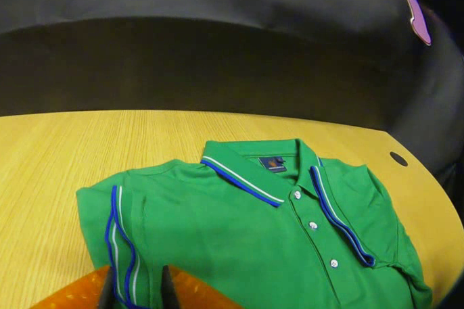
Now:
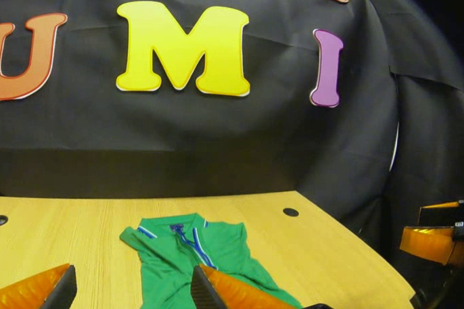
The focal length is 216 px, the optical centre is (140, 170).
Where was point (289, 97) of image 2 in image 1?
out of view
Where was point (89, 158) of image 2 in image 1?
[105, 34]
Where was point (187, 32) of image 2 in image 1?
out of view
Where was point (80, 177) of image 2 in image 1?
[88, 70]
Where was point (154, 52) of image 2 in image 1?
out of view
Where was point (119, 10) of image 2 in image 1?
out of view
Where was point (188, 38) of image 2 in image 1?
out of view
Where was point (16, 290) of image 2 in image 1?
on the gripper
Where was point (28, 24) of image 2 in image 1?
out of view
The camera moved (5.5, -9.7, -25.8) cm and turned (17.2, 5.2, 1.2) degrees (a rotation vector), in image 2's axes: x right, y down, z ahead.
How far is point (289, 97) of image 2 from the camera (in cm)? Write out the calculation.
Match in image 1: out of view, so can't triangulate
Estimated depth ≈ 49.7 cm
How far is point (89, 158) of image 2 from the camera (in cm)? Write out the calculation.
Match in image 1: (105, 34)
Lens distortion: too large to triangulate
Estimated depth ≈ 54.7 cm
